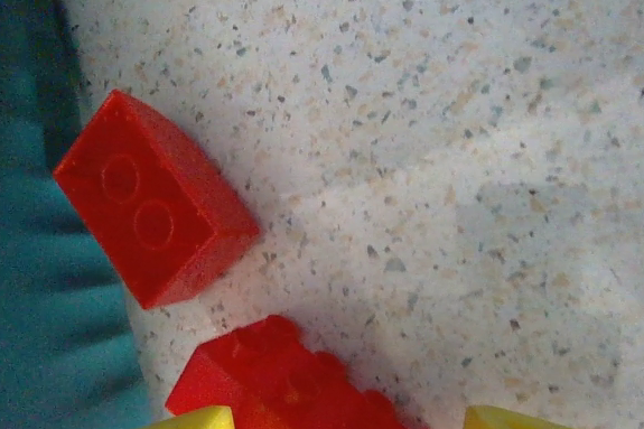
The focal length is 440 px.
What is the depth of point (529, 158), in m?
0.100
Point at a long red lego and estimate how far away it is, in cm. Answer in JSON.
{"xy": [317, 422], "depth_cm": 9.9}
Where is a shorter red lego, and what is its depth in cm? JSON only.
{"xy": [155, 214], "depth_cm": 11.0}
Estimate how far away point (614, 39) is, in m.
0.092
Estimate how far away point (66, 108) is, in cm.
13.4
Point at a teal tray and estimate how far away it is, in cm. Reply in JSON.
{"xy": [31, 270], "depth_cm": 10.7}
